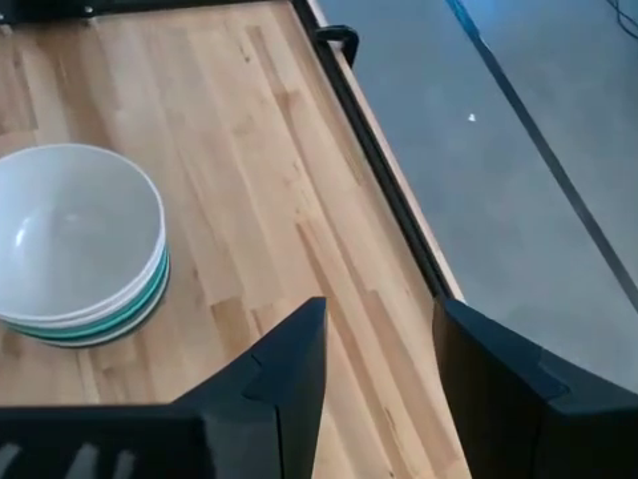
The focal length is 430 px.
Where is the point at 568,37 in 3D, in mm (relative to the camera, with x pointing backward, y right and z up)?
(-2328, 1390, 1124)

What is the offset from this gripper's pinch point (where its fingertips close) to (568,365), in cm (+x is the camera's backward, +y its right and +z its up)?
(4.1, 2.3, -0.1)

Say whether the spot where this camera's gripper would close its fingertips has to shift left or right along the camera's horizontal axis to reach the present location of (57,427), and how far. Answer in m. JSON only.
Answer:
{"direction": "left", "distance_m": 0.038}

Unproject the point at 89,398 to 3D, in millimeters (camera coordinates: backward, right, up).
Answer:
(-465, -239, -166)

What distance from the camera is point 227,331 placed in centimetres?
51.7

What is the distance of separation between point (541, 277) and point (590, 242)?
0.332 metres

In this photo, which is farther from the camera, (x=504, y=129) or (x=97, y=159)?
(x=504, y=129)

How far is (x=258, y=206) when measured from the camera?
1.929 feet

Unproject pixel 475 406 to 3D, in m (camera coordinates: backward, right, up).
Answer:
(-0.079, 0.029, -0.031)

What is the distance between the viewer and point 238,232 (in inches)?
22.36

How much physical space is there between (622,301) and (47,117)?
1966 mm

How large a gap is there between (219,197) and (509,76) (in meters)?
2.007

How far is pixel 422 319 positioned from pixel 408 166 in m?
1.266

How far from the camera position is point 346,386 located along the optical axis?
0.517m

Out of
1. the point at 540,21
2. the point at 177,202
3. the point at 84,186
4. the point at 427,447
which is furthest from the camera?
the point at 540,21

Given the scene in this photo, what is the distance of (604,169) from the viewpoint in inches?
77.21

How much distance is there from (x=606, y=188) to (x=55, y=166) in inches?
86.17

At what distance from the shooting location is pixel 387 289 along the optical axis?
0.575m

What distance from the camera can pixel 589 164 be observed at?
1.962 m

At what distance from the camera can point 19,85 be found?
59.0cm

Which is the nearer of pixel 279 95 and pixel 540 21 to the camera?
pixel 279 95

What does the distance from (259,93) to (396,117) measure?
4.264ft

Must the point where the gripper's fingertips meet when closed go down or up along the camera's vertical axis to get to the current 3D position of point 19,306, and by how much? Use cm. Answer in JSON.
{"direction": "down", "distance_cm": 3.1}

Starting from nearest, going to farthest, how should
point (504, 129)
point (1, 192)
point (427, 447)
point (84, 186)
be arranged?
point (1, 192) < point (84, 186) < point (427, 447) < point (504, 129)

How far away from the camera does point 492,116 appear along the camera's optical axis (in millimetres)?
1967

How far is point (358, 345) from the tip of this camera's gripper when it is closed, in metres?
0.446

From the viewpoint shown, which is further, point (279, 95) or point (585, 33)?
point (585, 33)
